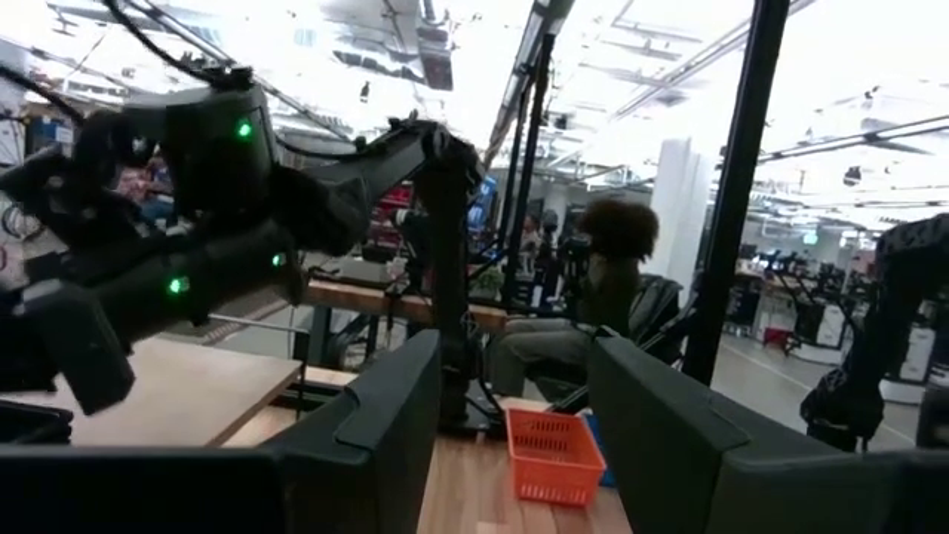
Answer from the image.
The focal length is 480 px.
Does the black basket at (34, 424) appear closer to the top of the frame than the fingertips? No
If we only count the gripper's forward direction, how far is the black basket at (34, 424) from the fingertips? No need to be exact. 4 inches
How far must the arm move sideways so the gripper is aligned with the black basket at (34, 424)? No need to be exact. Left: 9 inches
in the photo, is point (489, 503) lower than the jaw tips Yes
